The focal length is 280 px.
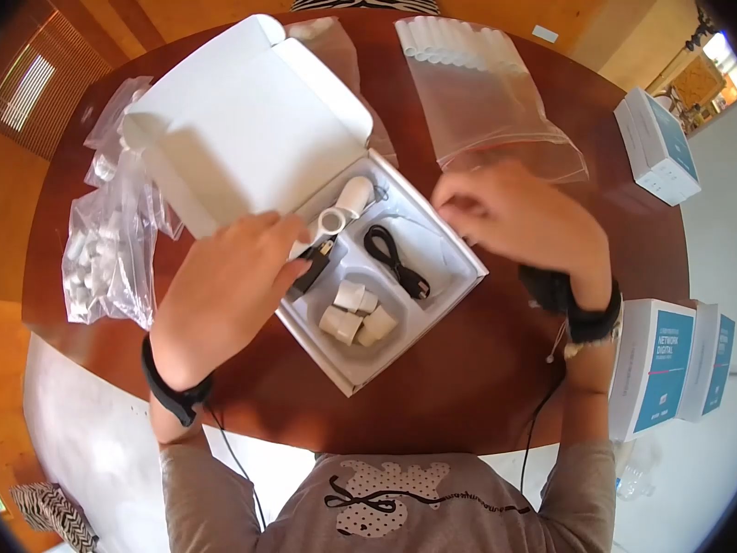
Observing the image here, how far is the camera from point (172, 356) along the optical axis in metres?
0.12

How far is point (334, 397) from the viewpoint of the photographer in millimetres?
304

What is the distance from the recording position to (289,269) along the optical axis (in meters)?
0.20

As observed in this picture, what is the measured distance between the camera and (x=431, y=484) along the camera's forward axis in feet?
0.69

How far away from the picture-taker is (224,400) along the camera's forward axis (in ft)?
0.94

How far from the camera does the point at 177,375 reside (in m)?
0.12

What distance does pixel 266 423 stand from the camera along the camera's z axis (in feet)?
0.96

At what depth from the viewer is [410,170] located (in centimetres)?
31.4

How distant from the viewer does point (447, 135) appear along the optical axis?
0.28m
